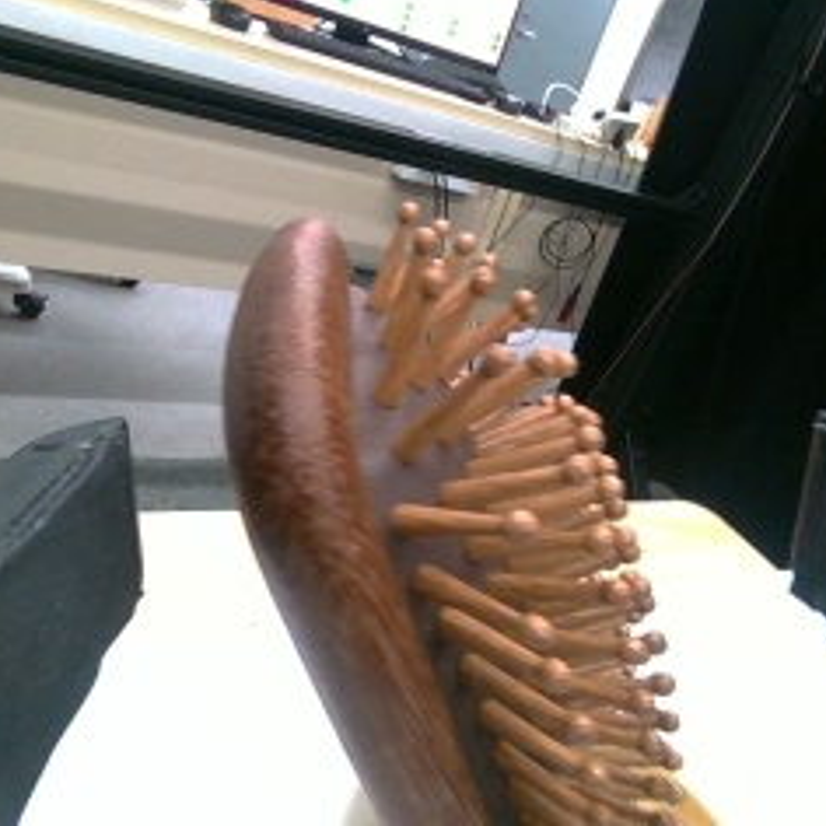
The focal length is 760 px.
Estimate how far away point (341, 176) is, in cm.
132.4
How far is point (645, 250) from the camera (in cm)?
131.1
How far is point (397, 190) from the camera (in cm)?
138.0
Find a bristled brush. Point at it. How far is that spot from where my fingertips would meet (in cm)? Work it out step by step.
Where the fingertips would meet: at (454, 456), depth ≈ 11.4 cm
Bristled brush: at (432, 491), depth ≈ 6.9 cm
Forward = object depth - fingertip depth = 6.9 - 11.4 = -4.5 cm
Right of the fingertips ≈ -0.6 cm
Down from the fingertips ≈ 0.0 cm
Straight-line distance = √(forward² + right² + down²) = √((-4.5)² + (-0.6)² + 0.0²) = 4.5 cm
